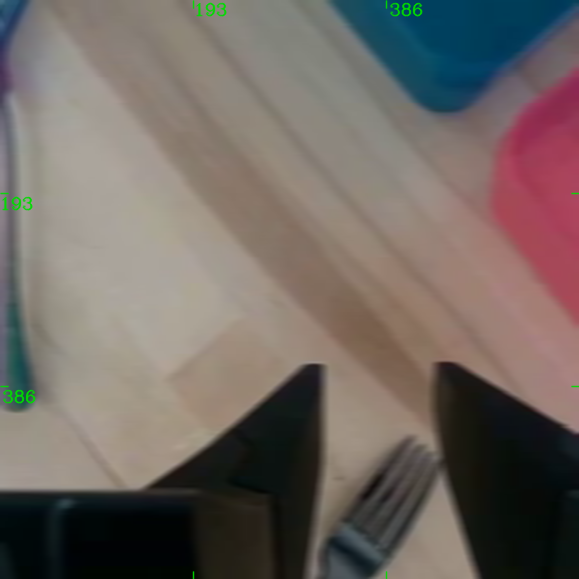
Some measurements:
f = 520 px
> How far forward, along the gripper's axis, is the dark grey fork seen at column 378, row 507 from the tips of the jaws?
~0.079 m
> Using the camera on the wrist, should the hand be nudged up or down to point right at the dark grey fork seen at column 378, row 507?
down
